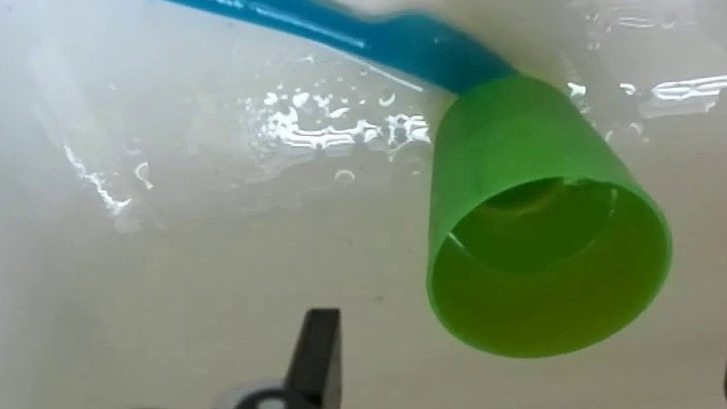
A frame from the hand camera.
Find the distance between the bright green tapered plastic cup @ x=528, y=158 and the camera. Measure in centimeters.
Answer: ~21 cm
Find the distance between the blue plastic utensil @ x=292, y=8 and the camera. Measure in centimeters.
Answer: ~26 cm
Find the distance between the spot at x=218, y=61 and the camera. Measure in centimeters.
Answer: ~28 cm
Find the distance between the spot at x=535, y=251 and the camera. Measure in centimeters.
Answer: ~27 cm
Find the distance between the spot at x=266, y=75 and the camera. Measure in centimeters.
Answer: ~28 cm
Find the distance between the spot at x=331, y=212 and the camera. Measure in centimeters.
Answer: ~31 cm
